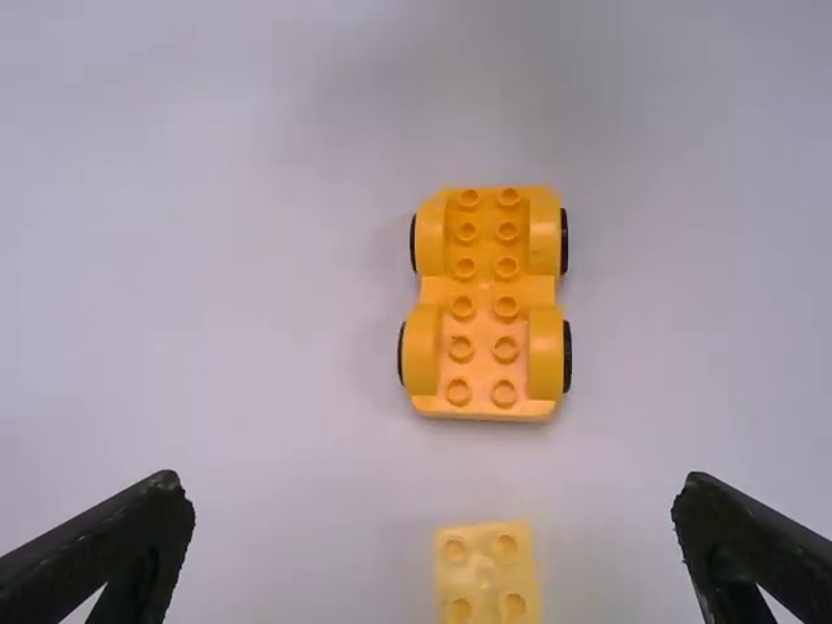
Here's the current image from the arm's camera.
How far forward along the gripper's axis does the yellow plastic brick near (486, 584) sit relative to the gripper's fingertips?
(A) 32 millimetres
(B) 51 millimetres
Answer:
A
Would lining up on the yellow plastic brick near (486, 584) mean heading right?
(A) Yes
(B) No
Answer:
A
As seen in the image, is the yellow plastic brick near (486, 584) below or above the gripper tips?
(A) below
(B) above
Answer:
A
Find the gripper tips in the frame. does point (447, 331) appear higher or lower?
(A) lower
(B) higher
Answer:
B
